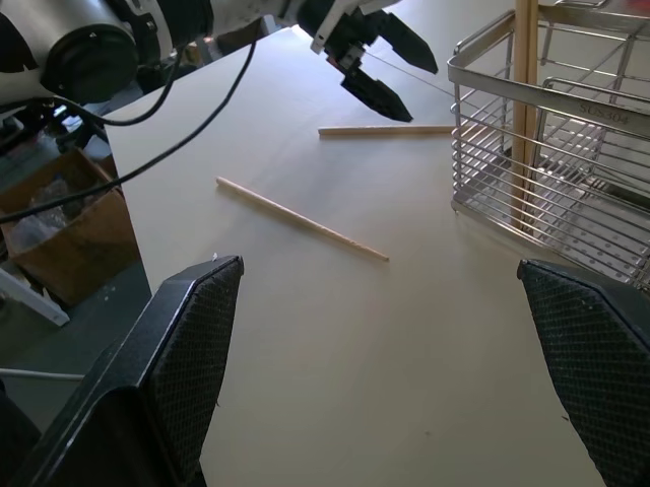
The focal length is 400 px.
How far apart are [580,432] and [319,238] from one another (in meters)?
0.302

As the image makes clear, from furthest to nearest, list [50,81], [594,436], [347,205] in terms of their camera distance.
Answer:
[347,205], [50,81], [594,436]

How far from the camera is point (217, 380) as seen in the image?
0.082 metres

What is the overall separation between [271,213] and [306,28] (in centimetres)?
17.2

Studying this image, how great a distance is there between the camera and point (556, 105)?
0.203m

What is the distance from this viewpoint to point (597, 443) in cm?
7.0

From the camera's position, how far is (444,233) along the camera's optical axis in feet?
1.109

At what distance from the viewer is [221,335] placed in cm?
8.6

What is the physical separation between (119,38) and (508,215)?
308mm

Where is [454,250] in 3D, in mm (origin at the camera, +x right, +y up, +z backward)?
(109, -5, -324)

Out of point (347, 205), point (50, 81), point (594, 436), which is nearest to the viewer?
point (594, 436)

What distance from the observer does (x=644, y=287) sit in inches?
10.06

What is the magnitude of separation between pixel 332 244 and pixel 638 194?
24.0 centimetres

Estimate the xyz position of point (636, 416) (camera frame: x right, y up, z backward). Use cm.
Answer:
(5.0, -2.7, -6.2)

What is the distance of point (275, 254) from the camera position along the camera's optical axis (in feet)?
1.220

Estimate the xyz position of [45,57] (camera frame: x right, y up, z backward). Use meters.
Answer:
(-0.171, 0.116, -0.247)

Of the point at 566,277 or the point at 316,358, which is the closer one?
the point at 566,277

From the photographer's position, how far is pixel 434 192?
372mm

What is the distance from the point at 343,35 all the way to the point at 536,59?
14.9 cm

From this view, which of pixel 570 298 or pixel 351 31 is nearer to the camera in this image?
pixel 570 298

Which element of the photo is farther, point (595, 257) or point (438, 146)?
point (438, 146)

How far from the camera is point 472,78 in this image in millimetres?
231
